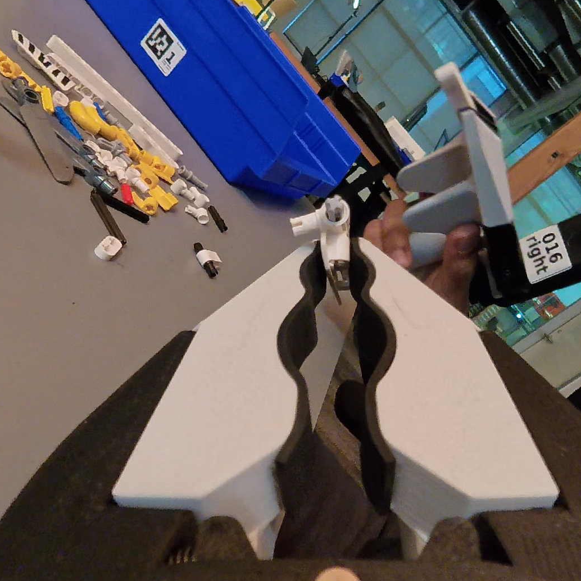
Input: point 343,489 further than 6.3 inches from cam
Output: yes
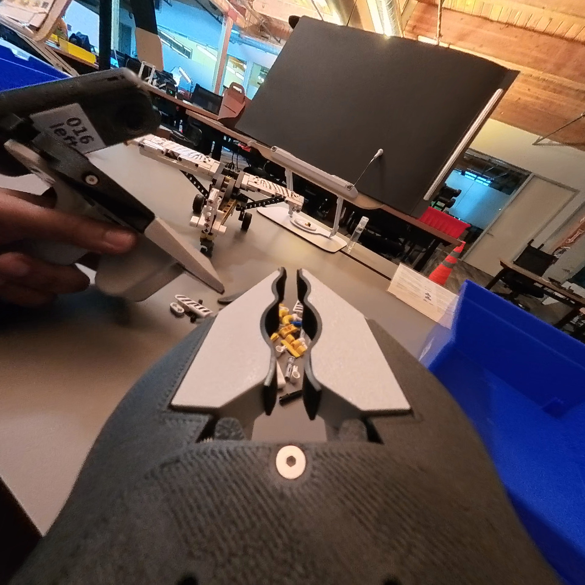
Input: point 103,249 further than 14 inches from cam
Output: no
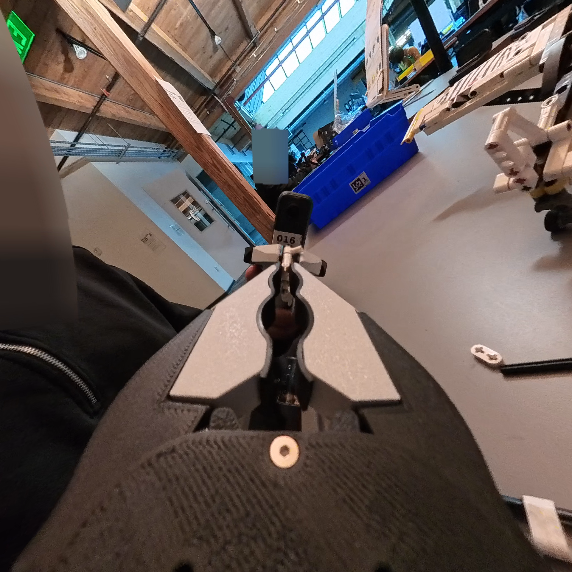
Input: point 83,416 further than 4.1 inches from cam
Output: yes
